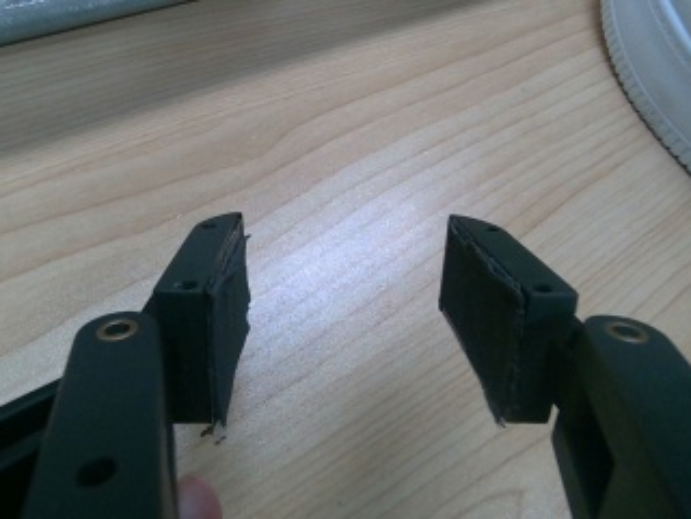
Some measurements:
| distance from camera to the wood-grain table @ (74, 195) | 13 centimetres |
| the spot at pixel (1, 353) distance from lens | 11 centimetres |
| the spot at pixel (506, 137) depth estimate | 19 centimetres |
| the spot at pixel (480, 249) depth (from camera) | 9 centimetres |
| camera proximity the spot at pixel (37, 418) vs the spot at pixel (128, 81) | The spot at pixel (37, 418) |
| z offset the spot at pixel (428, 182) from the spot at pixel (89, 437) | 11 centimetres |
